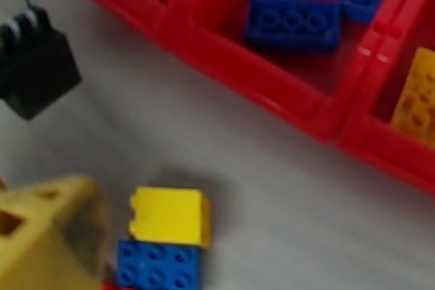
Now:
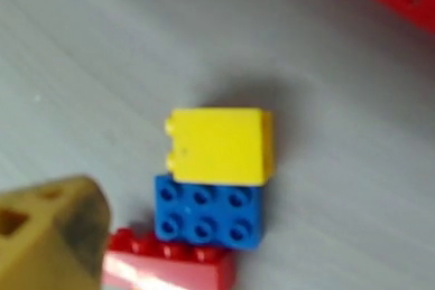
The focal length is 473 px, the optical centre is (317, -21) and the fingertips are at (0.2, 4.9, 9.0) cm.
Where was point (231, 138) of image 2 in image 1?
[178, 210]
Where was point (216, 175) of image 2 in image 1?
[166, 235]
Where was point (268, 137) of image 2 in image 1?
[206, 213]
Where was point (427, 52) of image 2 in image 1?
[327, 162]
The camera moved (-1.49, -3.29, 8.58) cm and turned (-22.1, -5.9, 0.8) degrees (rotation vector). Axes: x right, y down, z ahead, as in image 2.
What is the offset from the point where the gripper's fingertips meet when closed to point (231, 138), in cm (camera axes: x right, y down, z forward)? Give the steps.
In image 1: (178, 210)
Lens distortion: too large to triangulate
Depth by eye ≈ 18.4 cm
Right of the camera ≈ -3.5 cm
Down from the camera ≈ 6.6 cm
Offset = (right, down, depth) − fingertips = (-3.5, 6.6, 18.4) − (0.2, 4.9, 9.0) = (-3.7, 1.7, 9.4) cm
Between the fingers? no
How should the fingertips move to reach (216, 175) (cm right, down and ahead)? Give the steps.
In image 1: (166, 235)
Lens distortion: too large to triangulate
Depth by eye ≈ 18.0 cm
Right of the camera ≈ -4.2 cm
Down from the camera ≈ 8.1 cm
Offset = (right, down, depth) − fingertips = (-4.2, 8.1, 18.0) − (0.2, 4.9, 9.0) = (-4.4, 3.2, 9.0) cm
Between the fingers? no
